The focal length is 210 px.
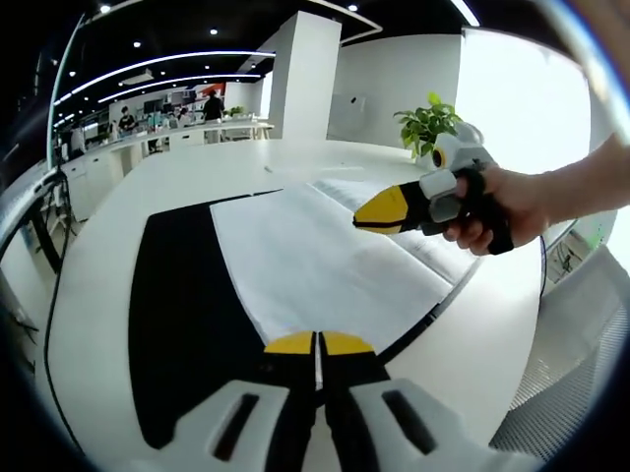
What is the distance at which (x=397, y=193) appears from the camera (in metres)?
0.171

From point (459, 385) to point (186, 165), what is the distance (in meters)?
0.716

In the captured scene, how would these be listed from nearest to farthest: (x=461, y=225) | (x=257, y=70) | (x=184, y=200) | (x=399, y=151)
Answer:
(x=461, y=225), (x=184, y=200), (x=399, y=151), (x=257, y=70)

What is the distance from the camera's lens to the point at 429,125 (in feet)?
2.293

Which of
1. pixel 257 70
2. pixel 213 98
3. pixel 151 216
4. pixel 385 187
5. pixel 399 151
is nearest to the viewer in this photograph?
pixel 151 216

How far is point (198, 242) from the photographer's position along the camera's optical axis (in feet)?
0.715

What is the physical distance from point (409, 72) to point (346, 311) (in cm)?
324.1

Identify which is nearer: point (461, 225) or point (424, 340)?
point (424, 340)

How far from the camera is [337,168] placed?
22.02 inches

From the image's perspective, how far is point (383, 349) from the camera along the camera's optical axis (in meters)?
0.133

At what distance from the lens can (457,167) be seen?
0.174m

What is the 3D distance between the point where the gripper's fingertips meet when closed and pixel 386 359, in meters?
0.059

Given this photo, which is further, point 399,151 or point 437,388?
point 399,151

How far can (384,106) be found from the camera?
2509 millimetres

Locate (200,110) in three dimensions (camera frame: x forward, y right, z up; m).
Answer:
(3.571, -2.719, 2.914)

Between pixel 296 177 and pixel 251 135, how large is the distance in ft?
12.288

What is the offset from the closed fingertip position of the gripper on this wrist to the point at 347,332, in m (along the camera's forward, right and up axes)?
(0.029, 0.019, -0.015)

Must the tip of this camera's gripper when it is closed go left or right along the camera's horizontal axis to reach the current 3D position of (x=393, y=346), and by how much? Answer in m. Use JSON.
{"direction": "right", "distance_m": 0.055}

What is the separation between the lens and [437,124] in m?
0.684

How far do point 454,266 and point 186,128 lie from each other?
2948 millimetres

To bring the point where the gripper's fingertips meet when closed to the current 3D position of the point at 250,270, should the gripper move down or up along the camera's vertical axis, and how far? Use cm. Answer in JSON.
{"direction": "up", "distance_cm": 2.5}

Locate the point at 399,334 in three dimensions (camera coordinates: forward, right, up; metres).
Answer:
(0.144, 0.065, -0.079)

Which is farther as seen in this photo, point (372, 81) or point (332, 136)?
point (332, 136)

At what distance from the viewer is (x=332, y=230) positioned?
10.14 inches

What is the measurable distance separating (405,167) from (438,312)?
27.83 inches

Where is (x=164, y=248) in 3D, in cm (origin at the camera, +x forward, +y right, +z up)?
(19.9, -18.4, -1.4)

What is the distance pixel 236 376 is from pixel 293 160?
22.72 inches
